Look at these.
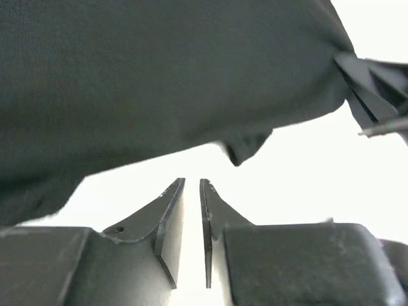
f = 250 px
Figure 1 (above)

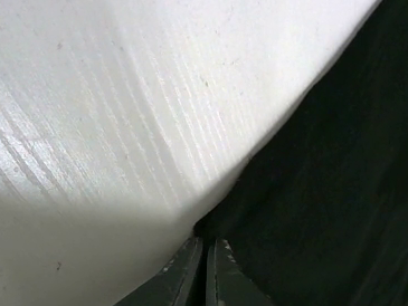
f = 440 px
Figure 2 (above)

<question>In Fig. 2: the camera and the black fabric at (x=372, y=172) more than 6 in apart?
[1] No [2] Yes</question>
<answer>2</answer>
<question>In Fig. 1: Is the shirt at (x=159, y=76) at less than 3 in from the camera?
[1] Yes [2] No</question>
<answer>2</answer>
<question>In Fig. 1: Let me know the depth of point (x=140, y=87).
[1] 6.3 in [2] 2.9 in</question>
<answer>1</answer>
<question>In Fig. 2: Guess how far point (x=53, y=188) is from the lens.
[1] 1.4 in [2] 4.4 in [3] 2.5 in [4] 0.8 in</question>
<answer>2</answer>
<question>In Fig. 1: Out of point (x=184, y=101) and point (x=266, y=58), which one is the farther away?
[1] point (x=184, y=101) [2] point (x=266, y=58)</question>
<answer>2</answer>
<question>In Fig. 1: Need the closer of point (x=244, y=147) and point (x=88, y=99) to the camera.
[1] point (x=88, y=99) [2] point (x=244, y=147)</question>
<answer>1</answer>
